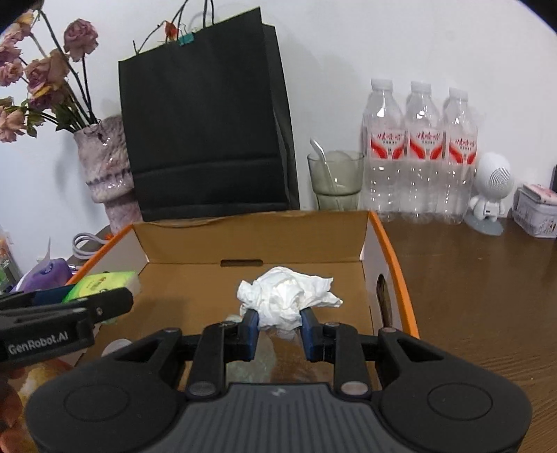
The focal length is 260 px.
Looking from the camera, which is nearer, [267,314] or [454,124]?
[267,314]

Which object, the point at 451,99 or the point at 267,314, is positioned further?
the point at 451,99

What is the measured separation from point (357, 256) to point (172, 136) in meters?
0.30

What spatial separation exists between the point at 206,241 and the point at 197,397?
0.935 ft

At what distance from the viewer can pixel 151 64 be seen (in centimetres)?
26.7

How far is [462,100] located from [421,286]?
0.29 meters

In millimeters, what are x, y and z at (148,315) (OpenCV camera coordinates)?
(-155, 76, 270)

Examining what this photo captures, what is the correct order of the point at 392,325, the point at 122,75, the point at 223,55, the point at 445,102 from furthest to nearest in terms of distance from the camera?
the point at 445,102 → the point at 122,75 → the point at 223,55 → the point at 392,325

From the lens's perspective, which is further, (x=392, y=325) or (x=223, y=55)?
(x=223, y=55)

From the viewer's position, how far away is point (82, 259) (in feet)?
1.31

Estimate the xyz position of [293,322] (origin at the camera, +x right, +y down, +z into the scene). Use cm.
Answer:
(0.7, 3.7, 13.0)

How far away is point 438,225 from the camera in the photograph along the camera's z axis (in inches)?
14.39

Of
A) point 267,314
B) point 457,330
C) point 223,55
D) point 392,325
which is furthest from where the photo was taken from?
point 223,55

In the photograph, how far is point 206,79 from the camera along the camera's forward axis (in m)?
0.27

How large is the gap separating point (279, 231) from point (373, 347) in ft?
0.73

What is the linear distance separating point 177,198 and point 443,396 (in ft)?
1.30

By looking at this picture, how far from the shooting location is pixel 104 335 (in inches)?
9.59

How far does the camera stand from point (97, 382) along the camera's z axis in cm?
4.8

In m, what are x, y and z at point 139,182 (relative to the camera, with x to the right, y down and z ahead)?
(-0.225, -0.110, 0.361)

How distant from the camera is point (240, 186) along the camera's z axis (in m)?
0.34

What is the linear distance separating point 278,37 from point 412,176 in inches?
11.82

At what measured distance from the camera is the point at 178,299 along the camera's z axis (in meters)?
0.29

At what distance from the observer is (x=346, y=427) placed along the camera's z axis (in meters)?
0.04
